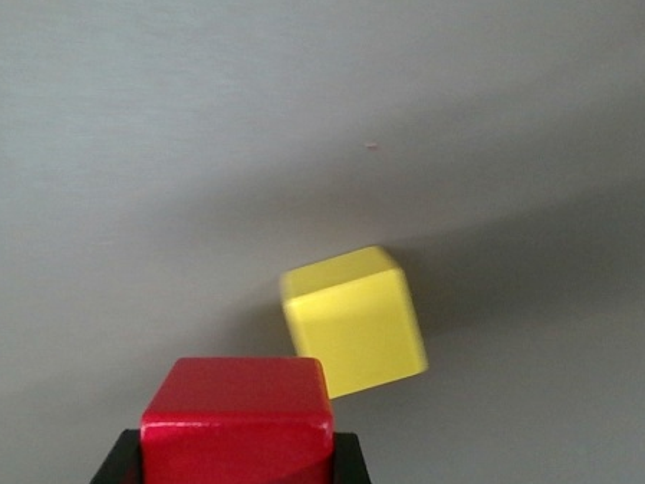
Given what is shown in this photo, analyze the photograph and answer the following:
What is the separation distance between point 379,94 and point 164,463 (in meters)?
0.195

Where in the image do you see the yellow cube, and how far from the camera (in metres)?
[354, 320], 0.257 metres

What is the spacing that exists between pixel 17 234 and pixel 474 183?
23.2 centimetres

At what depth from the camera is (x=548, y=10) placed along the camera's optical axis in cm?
27.0

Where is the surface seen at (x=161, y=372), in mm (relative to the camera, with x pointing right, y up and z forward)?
(-87, -71, 294)

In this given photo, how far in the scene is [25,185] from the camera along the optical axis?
265 mm

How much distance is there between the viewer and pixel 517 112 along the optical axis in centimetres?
28.0

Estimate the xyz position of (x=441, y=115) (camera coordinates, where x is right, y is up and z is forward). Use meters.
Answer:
(0.057, 0.061, 0.277)

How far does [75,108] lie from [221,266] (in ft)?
0.345

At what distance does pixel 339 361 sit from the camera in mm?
261

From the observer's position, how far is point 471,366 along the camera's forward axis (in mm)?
311

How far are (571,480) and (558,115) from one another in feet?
0.689

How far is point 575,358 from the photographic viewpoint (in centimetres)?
31.5

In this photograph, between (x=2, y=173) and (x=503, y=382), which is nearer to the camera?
(x=2, y=173)

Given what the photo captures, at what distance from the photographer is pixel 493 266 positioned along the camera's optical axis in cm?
29.8

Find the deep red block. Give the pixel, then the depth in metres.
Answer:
(239, 454), 0.144 metres

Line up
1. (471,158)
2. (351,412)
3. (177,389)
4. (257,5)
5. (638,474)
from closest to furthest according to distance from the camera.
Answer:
(177,389), (257,5), (471,158), (351,412), (638,474)

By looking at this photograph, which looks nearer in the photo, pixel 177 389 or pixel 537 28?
pixel 177 389

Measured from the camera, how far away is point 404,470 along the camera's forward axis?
0.322 meters
